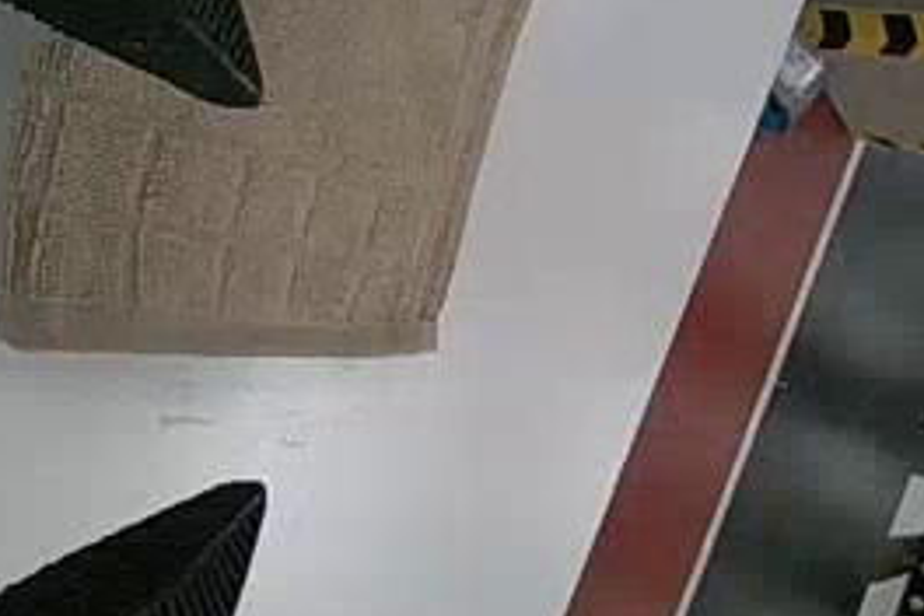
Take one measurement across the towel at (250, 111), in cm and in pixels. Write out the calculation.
Actual size ≈ 16.8 cm
Edges: (8, 107), (487, 116)
Size in the image = √((487 - 8)² + (116 - 107)²) = 479 px
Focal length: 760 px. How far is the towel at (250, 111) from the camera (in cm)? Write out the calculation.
Depth = focal length · actual size / size in the image = 760 · 16.8 / 479 = 26.7 cm
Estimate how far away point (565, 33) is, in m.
0.371
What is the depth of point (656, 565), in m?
2.717
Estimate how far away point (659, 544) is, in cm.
269.0
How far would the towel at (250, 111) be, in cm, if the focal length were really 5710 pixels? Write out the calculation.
Depth = focal length · actual size / size in the image = 5710 · 16.8 / 479 = 200.3 cm
